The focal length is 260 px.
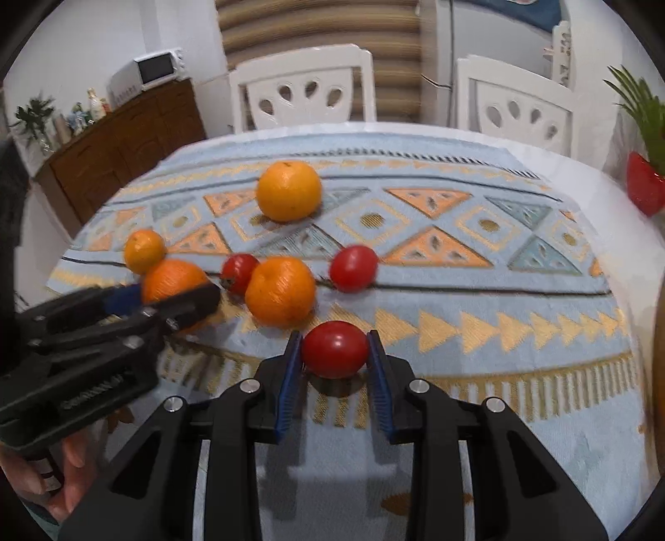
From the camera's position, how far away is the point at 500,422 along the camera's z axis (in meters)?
0.06

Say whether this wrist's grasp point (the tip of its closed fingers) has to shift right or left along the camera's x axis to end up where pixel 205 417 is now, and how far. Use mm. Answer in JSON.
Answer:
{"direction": "left", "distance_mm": 43}

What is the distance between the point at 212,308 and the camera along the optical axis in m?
0.13

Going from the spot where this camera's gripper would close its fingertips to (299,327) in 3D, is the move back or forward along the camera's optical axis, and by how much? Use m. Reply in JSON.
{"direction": "forward", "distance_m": 0.022}

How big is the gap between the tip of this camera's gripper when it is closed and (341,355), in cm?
2.4

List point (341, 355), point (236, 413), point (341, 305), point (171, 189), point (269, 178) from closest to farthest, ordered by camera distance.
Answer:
1. point (236, 413)
2. point (341, 355)
3. point (341, 305)
4. point (269, 178)
5. point (171, 189)

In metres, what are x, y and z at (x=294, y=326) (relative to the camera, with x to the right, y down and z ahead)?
(-0.023, 0.031, 0.151)

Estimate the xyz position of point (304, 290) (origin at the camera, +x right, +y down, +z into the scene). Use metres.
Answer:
(-0.016, 0.008, 0.138)

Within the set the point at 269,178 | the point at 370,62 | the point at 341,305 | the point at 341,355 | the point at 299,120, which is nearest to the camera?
the point at 341,355

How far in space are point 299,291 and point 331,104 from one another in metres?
0.59

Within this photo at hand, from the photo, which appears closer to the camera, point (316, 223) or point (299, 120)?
point (316, 223)

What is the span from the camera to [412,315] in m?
0.15

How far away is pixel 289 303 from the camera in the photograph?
0.14 meters

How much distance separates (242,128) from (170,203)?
0.43m

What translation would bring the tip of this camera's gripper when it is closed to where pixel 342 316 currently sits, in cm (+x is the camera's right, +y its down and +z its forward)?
(0.5, -1.2, 2.4)

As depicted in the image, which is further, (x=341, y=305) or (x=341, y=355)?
(x=341, y=305)

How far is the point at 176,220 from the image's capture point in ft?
0.80

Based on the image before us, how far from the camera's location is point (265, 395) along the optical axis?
76 mm

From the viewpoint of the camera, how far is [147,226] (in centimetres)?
25.0

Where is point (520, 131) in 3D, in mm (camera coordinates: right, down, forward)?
(446, -340, 417)

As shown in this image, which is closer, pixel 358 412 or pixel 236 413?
pixel 236 413

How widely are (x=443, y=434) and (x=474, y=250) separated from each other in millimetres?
153

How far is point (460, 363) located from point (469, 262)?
77 mm

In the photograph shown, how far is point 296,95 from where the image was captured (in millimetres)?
522

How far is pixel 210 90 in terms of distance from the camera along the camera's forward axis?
137.8 centimetres

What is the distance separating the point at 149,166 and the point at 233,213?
1.38m
